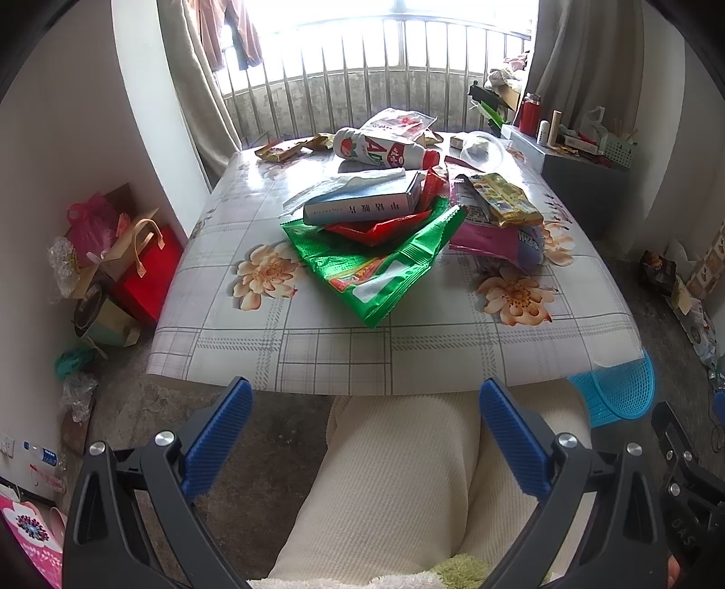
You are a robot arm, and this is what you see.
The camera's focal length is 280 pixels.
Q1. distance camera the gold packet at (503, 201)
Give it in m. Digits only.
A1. 0.275

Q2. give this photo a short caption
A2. cluttered table by a railed balcony

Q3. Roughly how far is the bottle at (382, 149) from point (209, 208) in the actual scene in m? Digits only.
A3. 0.329

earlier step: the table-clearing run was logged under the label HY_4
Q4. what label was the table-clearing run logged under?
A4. it was logged under the label HY_4.

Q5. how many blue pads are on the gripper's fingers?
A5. two blue pads

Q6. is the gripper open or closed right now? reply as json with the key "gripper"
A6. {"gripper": "open"}

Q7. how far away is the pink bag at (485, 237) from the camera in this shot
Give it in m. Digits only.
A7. 0.273

